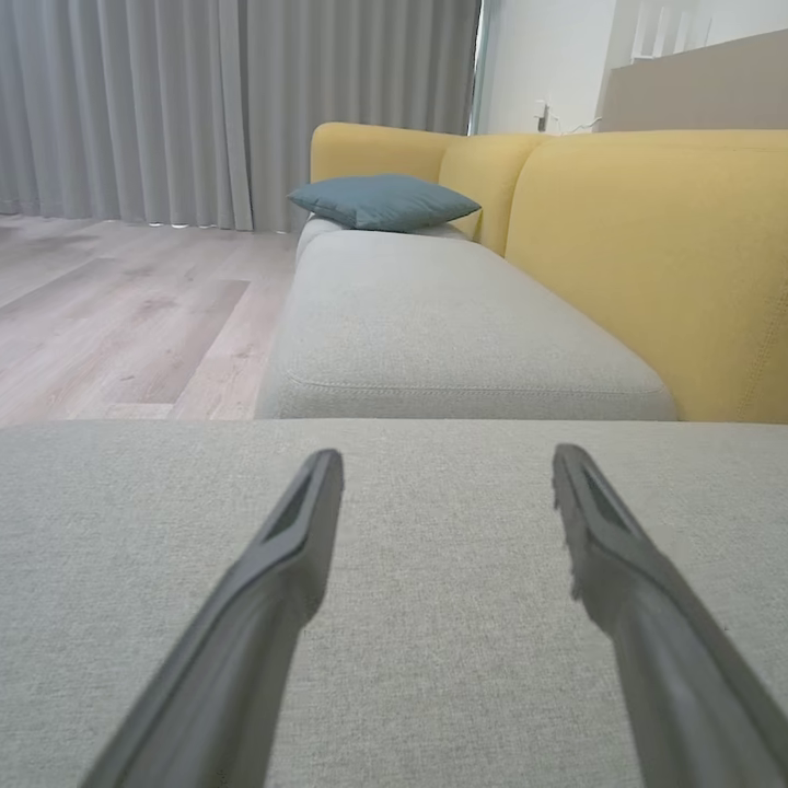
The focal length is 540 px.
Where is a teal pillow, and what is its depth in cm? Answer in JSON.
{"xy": [397, 204], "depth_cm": 164.7}
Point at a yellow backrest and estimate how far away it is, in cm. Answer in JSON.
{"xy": [767, 253], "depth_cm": 64.1}
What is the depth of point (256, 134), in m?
3.26
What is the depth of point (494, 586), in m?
0.29
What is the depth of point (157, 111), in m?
3.10
